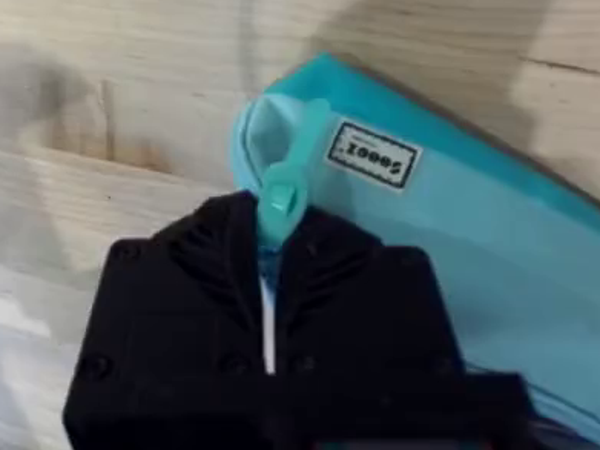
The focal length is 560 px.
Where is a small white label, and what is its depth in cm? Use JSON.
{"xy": [369, 152], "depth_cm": 21.1}
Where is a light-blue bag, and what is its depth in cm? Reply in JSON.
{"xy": [586, 309], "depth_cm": 20.4}
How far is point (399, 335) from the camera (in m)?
0.133
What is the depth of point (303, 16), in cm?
25.8
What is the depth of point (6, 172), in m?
0.334
